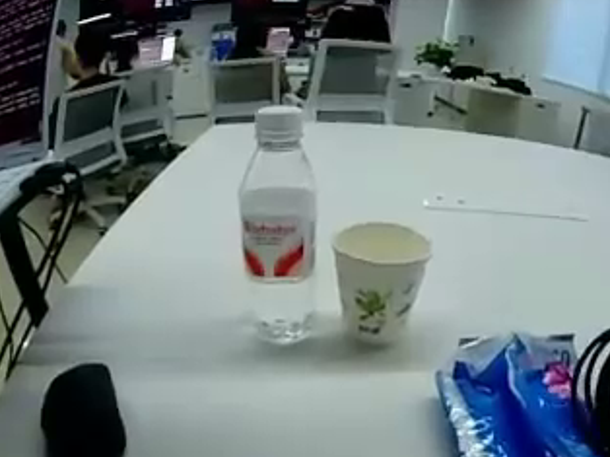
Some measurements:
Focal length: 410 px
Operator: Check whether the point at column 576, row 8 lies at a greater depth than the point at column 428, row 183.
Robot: Yes.
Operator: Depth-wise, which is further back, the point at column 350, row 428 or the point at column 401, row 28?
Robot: The point at column 401, row 28.
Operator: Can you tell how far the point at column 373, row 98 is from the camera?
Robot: About 210.1 centimeters.
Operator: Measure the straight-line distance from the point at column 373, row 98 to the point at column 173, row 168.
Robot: About 156.6 centimeters.
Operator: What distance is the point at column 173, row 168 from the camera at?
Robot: About 76.9 centimeters.
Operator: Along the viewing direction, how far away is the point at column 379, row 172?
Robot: About 71.9 centimeters.
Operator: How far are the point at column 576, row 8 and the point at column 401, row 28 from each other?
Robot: About 299.9 centimeters.
